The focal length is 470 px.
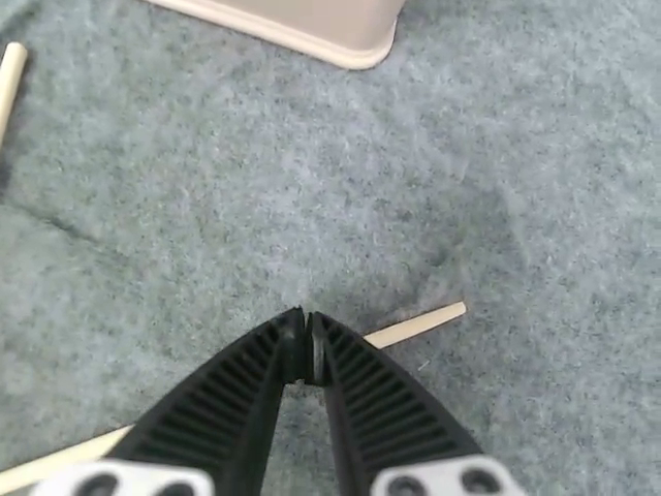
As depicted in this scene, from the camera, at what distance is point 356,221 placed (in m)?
0.168

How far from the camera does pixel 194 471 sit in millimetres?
74

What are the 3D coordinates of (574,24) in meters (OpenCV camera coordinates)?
(0.111, -0.098, 0.210)

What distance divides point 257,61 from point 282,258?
7.5 cm

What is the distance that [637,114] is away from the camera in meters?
0.207

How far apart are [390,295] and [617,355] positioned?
0.091 m

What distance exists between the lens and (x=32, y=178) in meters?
0.148

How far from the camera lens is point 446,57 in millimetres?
192

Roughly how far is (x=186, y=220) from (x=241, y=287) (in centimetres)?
2.9

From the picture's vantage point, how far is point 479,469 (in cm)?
7.6

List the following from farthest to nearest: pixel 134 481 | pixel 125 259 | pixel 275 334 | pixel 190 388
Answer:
1. pixel 125 259
2. pixel 275 334
3. pixel 190 388
4. pixel 134 481

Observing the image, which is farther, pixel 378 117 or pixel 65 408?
pixel 378 117

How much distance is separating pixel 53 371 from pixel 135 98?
0.091m

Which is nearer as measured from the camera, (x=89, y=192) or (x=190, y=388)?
(x=190, y=388)

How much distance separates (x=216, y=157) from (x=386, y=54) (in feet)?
0.258

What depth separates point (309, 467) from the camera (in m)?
0.145

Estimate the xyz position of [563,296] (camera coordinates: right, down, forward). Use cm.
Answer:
(8.9, 2.0, 17.8)

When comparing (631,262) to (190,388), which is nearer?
(190,388)

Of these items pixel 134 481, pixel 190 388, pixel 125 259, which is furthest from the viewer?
pixel 125 259

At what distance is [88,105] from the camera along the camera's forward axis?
157 mm

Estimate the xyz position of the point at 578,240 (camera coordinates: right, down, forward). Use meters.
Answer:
(0.099, -0.001, 0.185)

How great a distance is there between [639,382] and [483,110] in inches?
4.72

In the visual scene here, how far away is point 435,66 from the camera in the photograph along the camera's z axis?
7.46 inches
